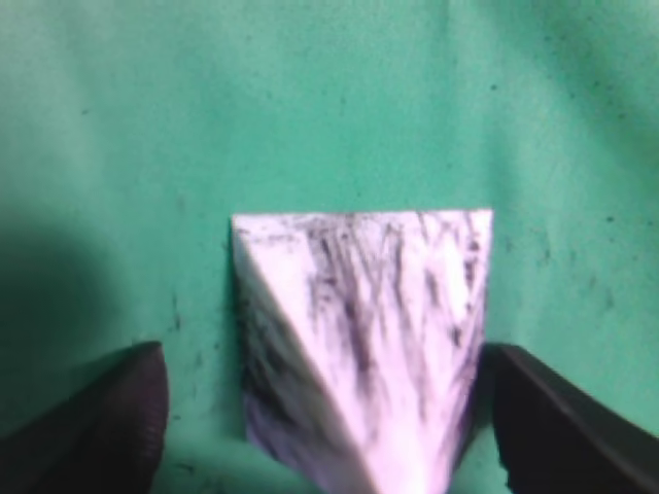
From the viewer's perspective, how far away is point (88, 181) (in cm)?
11.5

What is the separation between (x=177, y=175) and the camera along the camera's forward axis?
11.3 centimetres

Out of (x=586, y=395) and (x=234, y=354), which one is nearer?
(x=586, y=395)

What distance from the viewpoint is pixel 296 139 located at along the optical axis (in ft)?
0.370

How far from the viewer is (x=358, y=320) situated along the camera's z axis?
0.096 meters

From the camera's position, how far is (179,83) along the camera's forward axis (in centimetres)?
10.8

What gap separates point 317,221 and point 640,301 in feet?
0.265

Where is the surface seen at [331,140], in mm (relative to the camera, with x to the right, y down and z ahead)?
(0, -20, 113)

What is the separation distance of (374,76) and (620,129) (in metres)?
0.055

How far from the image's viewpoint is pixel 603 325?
124 mm

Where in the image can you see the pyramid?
(370, 339)

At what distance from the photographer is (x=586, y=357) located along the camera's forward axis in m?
0.127

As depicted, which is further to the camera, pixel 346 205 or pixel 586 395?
pixel 346 205

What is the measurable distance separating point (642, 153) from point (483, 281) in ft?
0.150

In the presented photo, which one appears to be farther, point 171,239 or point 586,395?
point 171,239

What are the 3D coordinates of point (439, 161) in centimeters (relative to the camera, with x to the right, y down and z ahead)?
(2.4, -1.5, 11.5)

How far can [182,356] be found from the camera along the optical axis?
123 mm
